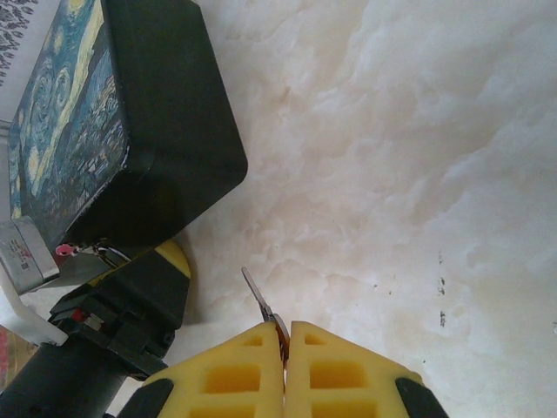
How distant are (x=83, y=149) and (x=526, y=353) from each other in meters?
0.25

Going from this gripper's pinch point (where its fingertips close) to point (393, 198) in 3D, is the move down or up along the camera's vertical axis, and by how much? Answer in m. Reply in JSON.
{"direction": "up", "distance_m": 0.042}

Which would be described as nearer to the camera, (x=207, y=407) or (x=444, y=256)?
(x=207, y=407)

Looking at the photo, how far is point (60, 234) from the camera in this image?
0.23 m

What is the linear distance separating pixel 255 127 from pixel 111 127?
90mm

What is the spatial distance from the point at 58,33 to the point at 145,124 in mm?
151

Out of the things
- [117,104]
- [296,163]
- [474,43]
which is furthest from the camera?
[296,163]

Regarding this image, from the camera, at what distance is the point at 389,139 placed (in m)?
0.17

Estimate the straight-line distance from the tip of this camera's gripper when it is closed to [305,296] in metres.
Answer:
0.11

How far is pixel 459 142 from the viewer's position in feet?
0.48

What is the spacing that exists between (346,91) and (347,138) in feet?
0.09

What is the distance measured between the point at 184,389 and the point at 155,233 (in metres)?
0.23

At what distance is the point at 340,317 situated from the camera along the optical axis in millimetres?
182

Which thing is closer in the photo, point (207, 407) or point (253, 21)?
point (207, 407)

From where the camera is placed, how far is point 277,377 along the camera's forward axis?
0.06m

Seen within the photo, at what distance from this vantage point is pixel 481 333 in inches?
5.43

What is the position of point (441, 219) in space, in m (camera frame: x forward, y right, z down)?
(0.151, 0.072, 0.003)

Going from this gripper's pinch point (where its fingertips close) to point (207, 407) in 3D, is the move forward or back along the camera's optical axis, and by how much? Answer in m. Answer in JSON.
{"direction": "back", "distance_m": 0.035}

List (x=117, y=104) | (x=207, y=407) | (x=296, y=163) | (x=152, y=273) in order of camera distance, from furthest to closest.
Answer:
(x=152, y=273), (x=296, y=163), (x=117, y=104), (x=207, y=407)

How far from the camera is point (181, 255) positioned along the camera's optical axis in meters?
0.27

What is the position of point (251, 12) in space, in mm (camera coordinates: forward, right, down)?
(242, -19, -142)

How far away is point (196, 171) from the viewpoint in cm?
20.7

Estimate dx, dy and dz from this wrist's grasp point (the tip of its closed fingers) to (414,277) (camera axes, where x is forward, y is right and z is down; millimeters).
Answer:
(64, 62, -5)

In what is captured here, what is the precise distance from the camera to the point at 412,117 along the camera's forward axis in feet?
0.53

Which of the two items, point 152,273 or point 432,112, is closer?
point 432,112

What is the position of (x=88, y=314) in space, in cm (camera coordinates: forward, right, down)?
(20.2, -11.3, 6.1)

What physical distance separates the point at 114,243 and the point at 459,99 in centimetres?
24.5
